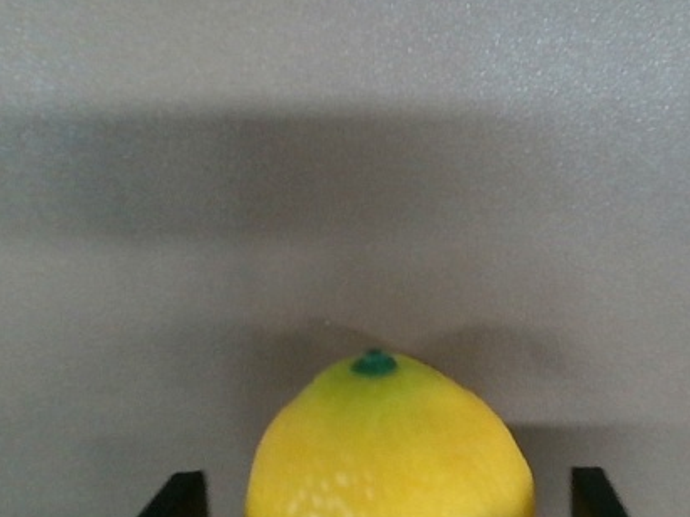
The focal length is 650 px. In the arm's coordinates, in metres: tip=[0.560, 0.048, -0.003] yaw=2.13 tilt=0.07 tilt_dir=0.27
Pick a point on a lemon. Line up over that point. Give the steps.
Lemon: pixel (388, 514)
Spot straight below the gripper: (389, 484)
Offset right in the image ≈ 0.004 m
Offset up in the image ≈ 0.021 m (measured parallel to the ground, though from here the point appears below the landing spot)
Image right, in the arm's axes = (cos(yaw), sin(yaw)) = (cos(2.13), sin(2.13)) = (-0.531, 0.848)
Image up, in the arm's axes = (-sin(yaw), cos(yaw)) = (-0.848, -0.531)
Move = offset right * image right + offset up * image up = 0.004 * (-0.531, 0.848) + 0.021 * (-0.848, -0.531) = (-0.020, -0.008) m
New position = tip + move = (0.560, 0.048) + (-0.020, -0.008) = (0.540, 0.040) m
Distance to move = sqrt((-0.020)^2 + (-0.008)^2) = 0.022 m
Already lined up (within 0.02 m)? 0.022 >= 0.02, so no
